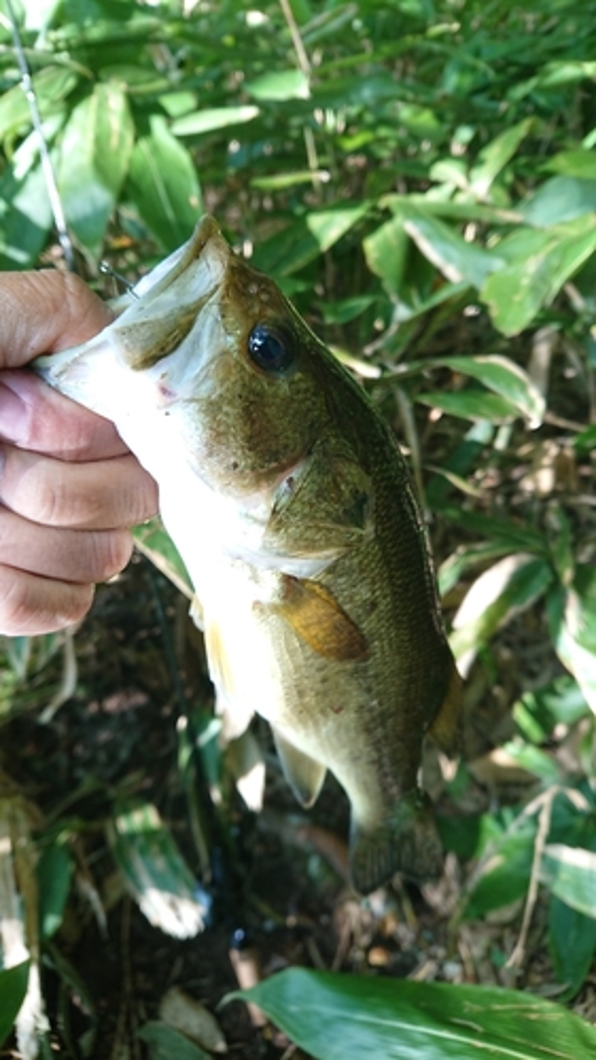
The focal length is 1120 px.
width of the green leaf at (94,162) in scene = 4 cm
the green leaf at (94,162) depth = 67 cm
